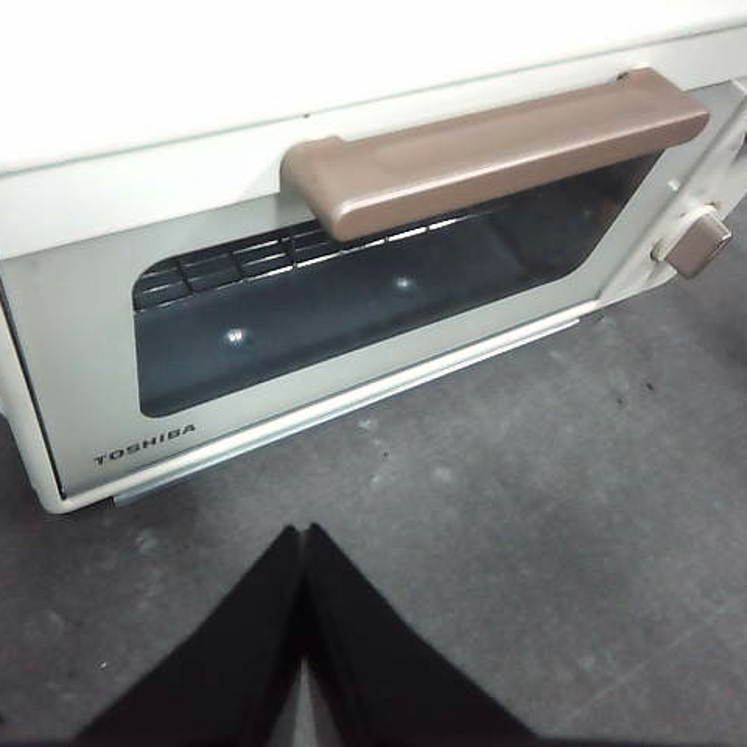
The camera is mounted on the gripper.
Determine whether the beige handle located at <380, 182> is positioned to the right of the gripper in the frame. Return a boolean.

true

How far past the fingertips, in the pointing direction, is the beige handle located at <380, 182>?

Around 77 mm forward.

